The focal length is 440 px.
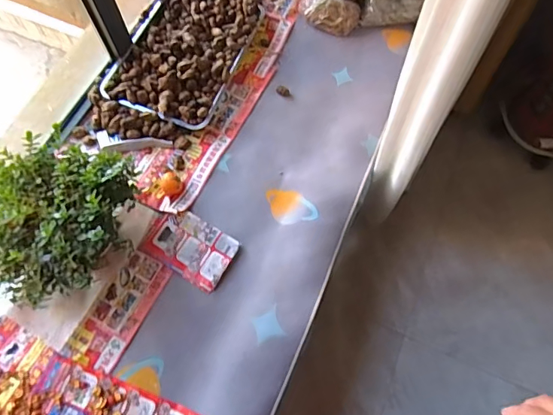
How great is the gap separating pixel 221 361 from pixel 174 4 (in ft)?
3.656

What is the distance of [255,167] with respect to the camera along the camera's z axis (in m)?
1.231

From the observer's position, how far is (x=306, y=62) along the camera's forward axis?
1.396 m

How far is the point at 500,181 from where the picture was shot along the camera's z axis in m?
1.510

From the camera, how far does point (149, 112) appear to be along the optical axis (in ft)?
4.049

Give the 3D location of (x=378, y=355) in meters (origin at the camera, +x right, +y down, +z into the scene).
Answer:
(0.300, 0.431, 1.339)

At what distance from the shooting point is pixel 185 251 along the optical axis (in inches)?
44.51

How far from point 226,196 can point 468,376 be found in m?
0.868

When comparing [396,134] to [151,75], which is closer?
[396,134]

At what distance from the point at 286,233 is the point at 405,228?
0.500m

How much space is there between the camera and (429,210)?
1468mm

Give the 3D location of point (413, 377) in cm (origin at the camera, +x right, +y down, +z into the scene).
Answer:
(39.7, 48.7, 132.1)

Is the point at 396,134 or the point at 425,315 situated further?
the point at 425,315

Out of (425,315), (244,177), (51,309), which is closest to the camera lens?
(51,309)

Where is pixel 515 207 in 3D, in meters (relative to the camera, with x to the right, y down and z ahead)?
(0.818, -0.002, 1.507)

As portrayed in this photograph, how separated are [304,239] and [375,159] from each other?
11.94 inches

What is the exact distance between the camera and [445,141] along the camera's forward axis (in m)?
1.484

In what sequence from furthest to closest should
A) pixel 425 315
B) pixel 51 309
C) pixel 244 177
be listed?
pixel 425 315 → pixel 244 177 → pixel 51 309

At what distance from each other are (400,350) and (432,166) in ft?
1.962

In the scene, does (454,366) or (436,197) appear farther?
(436,197)

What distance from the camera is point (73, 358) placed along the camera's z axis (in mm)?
1046

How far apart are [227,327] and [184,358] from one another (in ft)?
0.383

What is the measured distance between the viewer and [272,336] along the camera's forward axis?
3.453 ft
